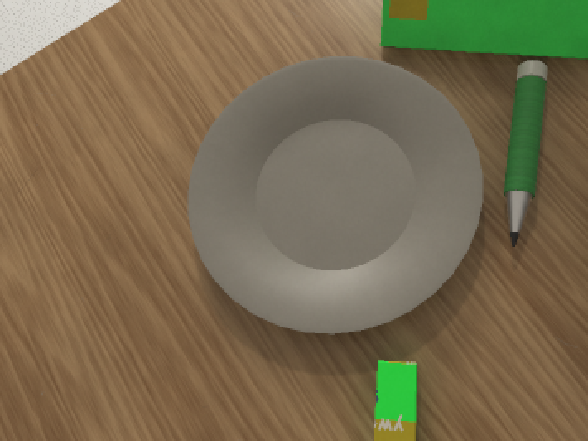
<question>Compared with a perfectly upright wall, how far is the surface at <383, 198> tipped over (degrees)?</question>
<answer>90°</answer>
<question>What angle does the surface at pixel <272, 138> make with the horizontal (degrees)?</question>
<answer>26°</answer>
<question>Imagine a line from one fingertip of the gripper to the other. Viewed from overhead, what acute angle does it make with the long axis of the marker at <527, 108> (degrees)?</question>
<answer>79°</answer>
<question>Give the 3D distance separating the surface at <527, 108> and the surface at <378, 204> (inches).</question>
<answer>4 inches</answer>
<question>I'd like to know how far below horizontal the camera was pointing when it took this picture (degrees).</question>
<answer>68°</answer>
